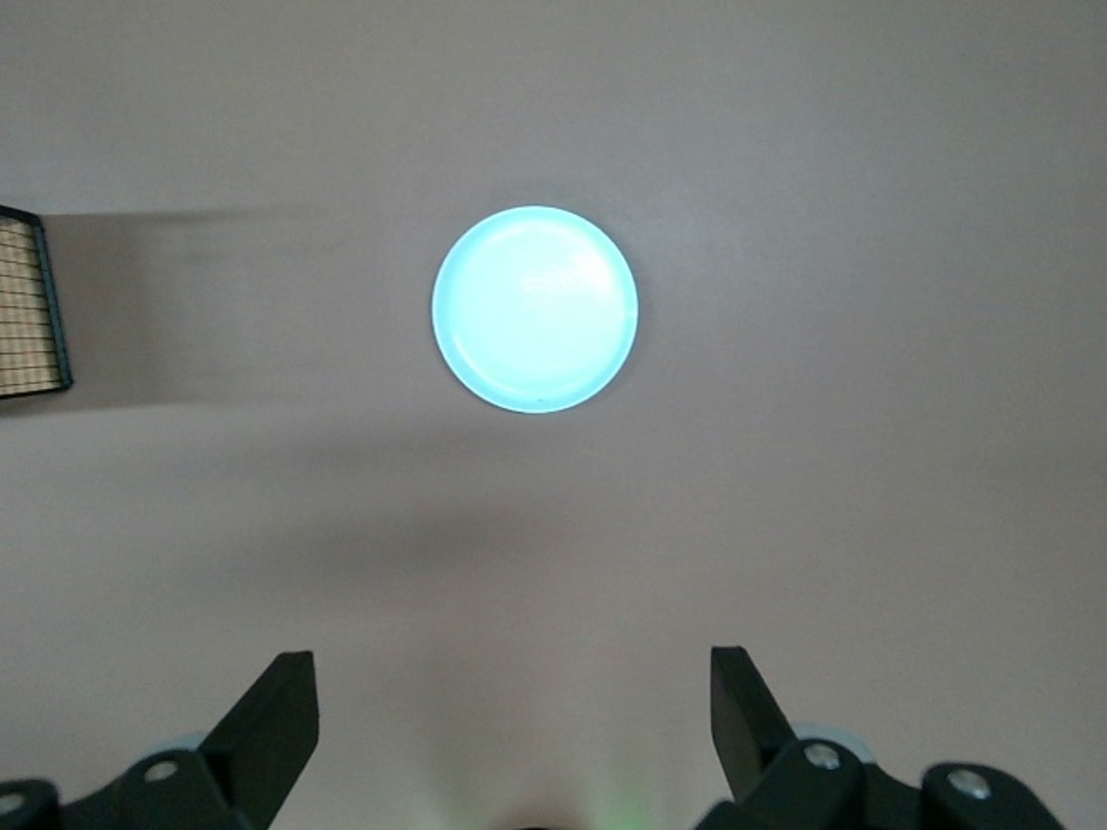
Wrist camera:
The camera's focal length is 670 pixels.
(1) will need to grip the glossy pale blue plate, how wide is it
(in cm)
Solution: Around 18.8 centimetres.
(2) What depth would a depth sensor at the camera report for the glossy pale blue plate? (in cm)
Solution: Around 62.0 centimetres.
